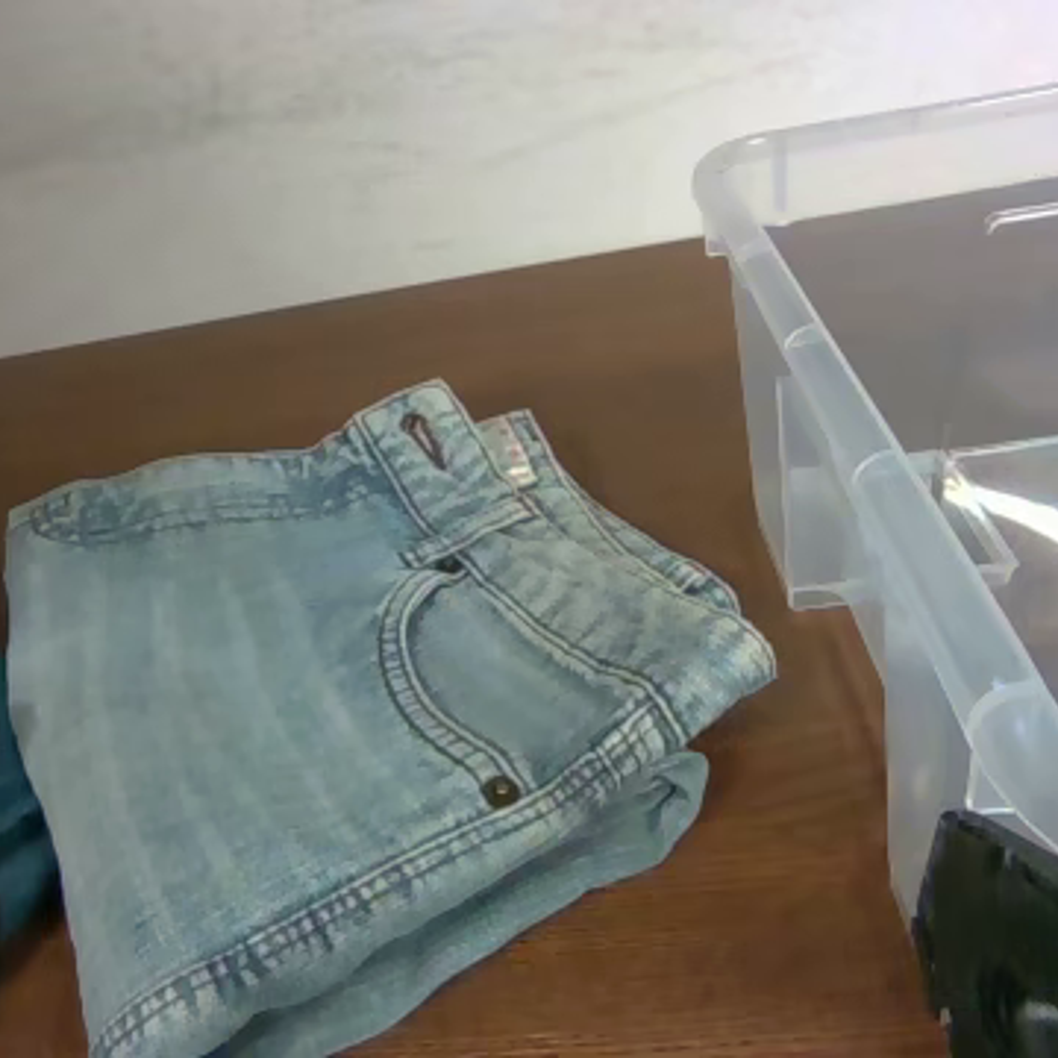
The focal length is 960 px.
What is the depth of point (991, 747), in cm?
13.0
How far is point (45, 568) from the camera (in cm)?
34.5
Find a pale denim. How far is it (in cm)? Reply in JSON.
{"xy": [368, 671], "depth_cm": 30.3}
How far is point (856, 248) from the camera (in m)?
0.33
